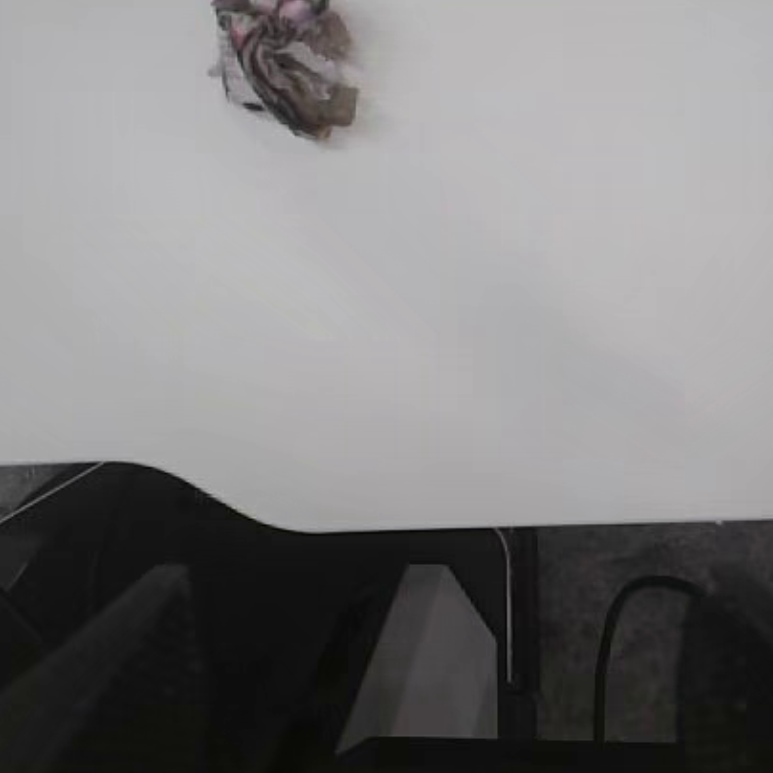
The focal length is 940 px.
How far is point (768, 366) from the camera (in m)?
0.273
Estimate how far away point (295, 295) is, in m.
0.284
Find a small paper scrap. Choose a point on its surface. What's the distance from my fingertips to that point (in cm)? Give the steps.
Where the fingertips would meet: pixel (435, 588), depth ≈ 12.1 cm
Small paper scrap: pixel (284, 46), depth ≈ 25.4 cm
Forward = object depth - fingertip depth = 25.4 - 12.1 = 13.3 cm
Right of the fingertips ≈ -4.2 cm
Down from the fingertips ≈ -11.8 cm
Straight-line distance = √(forward² + right² + down²) = √(13.3² + (-4.2)² + (-11.8)²) = 18.3 cm
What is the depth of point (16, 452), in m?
0.297
